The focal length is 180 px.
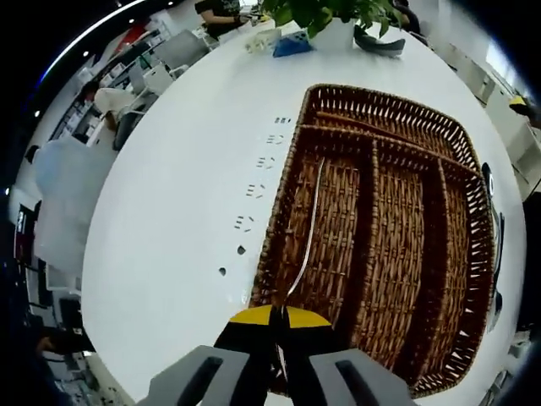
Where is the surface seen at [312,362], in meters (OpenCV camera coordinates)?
(0.012, 0.053, 0.049)

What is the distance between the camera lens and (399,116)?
188 millimetres

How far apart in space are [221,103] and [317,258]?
360mm

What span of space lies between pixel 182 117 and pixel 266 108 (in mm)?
232

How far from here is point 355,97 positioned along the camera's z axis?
191 mm

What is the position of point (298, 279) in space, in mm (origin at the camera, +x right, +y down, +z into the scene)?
(18, 61, 168)

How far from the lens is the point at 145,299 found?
20.9cm

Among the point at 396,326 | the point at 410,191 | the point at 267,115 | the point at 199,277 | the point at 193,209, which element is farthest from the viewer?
the point at 267,115

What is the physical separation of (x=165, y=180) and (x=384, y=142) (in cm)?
34.2

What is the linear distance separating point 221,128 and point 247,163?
0.110 metres

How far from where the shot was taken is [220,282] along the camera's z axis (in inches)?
7.61

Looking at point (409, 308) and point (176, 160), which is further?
point (176, 160)

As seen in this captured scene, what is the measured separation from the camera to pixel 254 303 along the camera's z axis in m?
0.129

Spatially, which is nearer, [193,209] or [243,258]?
[243,258]

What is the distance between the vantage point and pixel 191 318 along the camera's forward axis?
0.186m

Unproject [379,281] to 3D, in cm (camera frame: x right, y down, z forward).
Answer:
(9.8, 6.3, 14.9)

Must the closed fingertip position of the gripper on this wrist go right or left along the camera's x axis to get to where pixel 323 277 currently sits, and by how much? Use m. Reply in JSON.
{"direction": "right", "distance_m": 0.044}

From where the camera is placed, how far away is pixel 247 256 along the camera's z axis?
0.643ft

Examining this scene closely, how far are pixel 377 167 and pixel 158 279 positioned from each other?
0.317 meters

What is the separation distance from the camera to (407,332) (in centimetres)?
12.0

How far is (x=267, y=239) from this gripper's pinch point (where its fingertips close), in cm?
3.8

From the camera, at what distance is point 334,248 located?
16.9 centimetres

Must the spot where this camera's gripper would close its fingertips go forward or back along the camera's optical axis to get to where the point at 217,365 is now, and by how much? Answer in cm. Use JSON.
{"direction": "back", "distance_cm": 7.7}

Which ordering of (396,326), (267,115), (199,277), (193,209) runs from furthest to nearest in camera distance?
(267,115), (193,209), (199,277), (396,326)

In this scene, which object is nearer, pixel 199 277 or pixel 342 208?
pixel 342 208

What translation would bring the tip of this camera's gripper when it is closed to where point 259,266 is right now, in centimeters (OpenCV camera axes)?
(-1.3, -1.2, 1.1)

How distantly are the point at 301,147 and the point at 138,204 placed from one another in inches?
12.97
